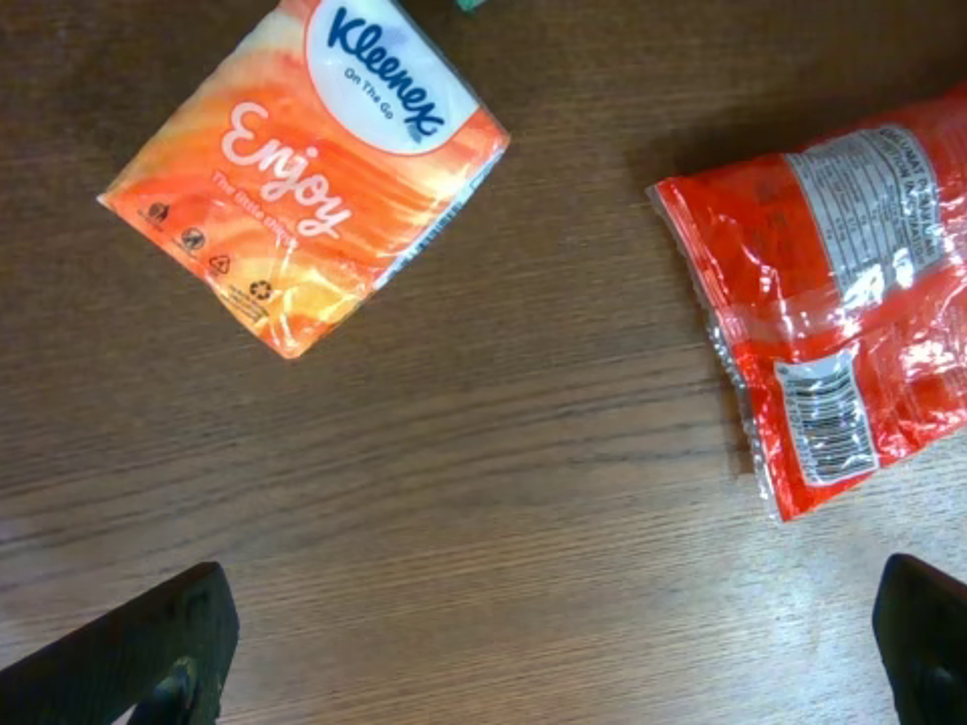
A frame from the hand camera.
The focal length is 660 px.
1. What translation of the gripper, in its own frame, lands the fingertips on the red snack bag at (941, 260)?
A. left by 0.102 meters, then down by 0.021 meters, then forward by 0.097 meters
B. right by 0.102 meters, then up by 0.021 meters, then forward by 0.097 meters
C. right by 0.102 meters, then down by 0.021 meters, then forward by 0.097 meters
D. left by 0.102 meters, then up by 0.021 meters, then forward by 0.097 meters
B. right by 0.102 meters, then up by 0.021 meters, then forward by 0.097 meters
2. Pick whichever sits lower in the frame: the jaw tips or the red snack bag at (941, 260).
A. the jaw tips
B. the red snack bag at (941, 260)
A. the jaw tips
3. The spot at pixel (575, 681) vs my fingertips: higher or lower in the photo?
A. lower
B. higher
A. lower
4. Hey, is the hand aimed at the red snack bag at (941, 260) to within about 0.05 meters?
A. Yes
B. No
B. No
